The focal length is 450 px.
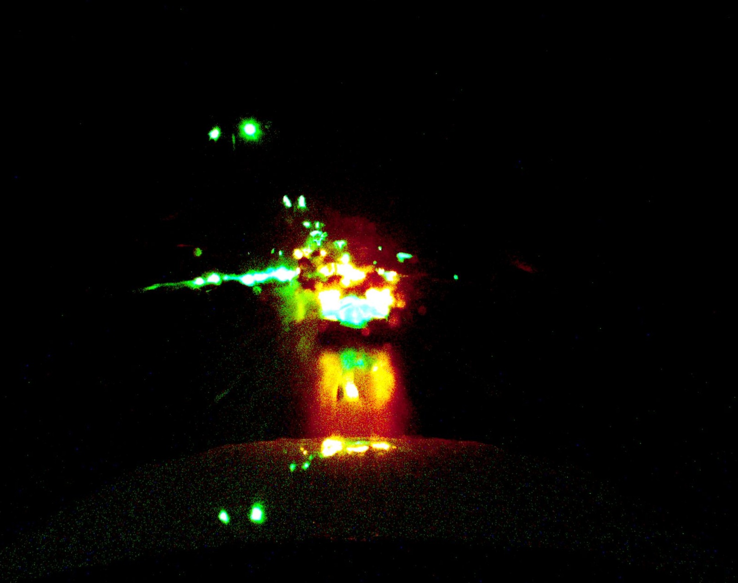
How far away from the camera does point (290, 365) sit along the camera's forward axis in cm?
715

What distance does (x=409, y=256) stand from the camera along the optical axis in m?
54.9

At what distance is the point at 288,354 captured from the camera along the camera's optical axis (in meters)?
7.88

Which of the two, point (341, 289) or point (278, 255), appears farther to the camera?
point (278, 255)

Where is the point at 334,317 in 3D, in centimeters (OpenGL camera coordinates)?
(-76, -56, -982)

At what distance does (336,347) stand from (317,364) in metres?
1.52

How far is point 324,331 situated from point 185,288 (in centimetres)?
1057

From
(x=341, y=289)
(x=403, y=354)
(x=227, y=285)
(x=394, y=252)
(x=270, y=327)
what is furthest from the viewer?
(x=394, y=252)

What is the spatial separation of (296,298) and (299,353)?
50.0m

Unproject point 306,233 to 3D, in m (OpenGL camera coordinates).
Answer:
(-8.07, 7.35, -57.20)

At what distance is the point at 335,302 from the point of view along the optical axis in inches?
390

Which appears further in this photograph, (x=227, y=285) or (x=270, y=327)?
(x=227, y=285)

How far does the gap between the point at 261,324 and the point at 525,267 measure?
18706mm

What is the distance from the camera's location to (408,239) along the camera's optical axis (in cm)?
5462

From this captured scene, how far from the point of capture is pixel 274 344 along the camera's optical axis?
9.04 metres

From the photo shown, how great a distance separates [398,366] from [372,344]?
8.84 ft

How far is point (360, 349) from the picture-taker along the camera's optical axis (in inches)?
329

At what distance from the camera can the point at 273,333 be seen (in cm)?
1033

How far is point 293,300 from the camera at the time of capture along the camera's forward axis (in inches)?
2252

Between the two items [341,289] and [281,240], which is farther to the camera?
[281,240]

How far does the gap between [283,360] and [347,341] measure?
7.48ft

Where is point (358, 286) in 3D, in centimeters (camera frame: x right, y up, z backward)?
(-24, 10, -998)

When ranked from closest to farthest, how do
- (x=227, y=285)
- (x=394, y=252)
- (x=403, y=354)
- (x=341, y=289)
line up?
1. (x=403, y=354)
2. (x=341, y=289)
3. (x=227, y=285)
4. (x=394, y=252)
